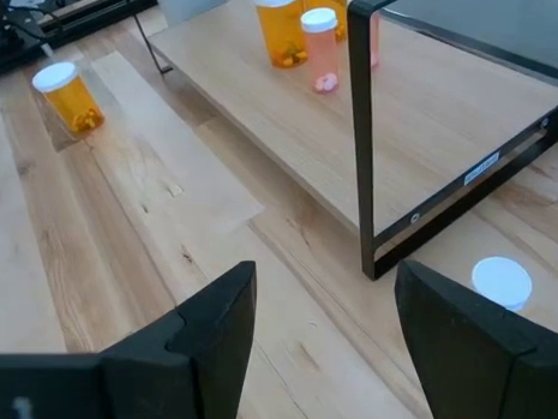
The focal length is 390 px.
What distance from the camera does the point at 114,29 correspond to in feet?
2.114

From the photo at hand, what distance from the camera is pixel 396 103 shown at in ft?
1.007

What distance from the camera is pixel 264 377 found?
23.6cm

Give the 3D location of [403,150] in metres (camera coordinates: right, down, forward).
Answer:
(0.089, -0.042, 0.273)

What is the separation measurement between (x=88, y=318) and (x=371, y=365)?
20.4cm

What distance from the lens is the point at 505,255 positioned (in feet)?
0.837

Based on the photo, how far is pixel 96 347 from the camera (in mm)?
271

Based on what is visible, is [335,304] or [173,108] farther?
[173,108]

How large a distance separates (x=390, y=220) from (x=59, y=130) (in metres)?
0.417

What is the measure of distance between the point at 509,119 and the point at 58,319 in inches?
14.20

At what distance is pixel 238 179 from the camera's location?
35.4 centimetres

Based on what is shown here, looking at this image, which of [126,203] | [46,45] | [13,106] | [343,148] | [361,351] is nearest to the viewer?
[361,351]

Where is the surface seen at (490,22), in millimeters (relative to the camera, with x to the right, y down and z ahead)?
(1125, -996, 2020)

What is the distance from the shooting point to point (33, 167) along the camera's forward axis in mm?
430

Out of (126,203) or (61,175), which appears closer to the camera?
(126,203)

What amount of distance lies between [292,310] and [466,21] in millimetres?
2349

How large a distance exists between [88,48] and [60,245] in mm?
404

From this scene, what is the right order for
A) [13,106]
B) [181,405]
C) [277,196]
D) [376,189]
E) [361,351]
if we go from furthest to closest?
[13,106], [277,196], [376,189], [361,351], [181,405]

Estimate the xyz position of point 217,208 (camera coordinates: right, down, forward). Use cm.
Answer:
(-5.2, -0.1, 33.6)

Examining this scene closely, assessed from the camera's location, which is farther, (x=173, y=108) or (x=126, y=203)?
(x=173, y=108)

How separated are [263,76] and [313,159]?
13.2 cm

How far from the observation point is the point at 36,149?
0.452 m

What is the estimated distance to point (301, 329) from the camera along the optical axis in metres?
0.251
